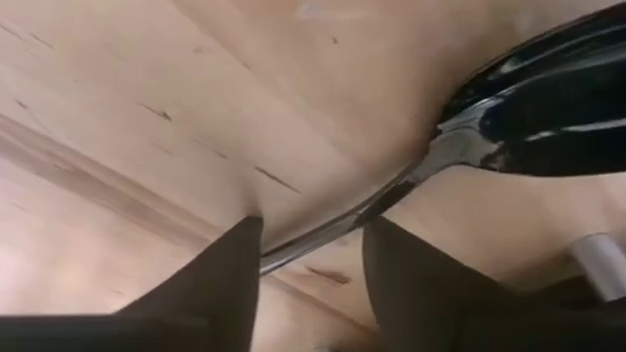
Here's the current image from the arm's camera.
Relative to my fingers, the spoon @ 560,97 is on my right.
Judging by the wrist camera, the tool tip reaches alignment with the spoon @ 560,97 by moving up.
